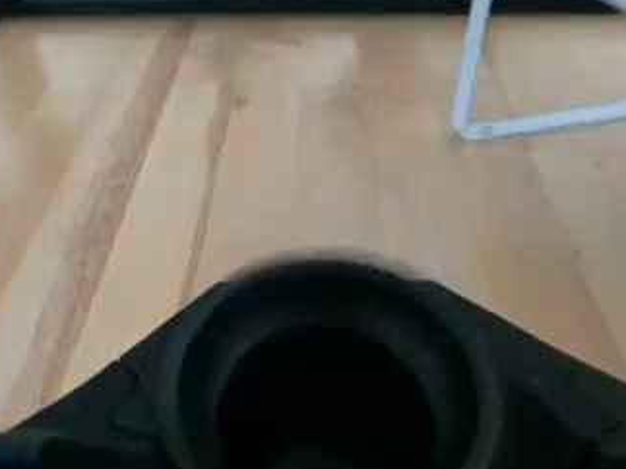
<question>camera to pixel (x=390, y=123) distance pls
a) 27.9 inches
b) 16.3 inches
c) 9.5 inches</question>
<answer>b</answer>
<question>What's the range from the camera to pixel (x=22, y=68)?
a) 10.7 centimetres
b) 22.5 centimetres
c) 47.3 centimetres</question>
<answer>c</answer>
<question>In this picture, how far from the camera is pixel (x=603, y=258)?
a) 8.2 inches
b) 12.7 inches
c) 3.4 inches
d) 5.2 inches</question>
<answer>b</answer>
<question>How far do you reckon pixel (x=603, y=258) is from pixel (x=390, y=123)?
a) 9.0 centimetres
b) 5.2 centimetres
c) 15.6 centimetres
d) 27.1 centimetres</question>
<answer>c</answer>
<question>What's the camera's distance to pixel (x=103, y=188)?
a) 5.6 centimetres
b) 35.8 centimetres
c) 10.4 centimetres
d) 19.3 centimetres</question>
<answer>b</answer>
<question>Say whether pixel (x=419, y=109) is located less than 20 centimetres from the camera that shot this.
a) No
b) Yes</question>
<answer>a</answer>
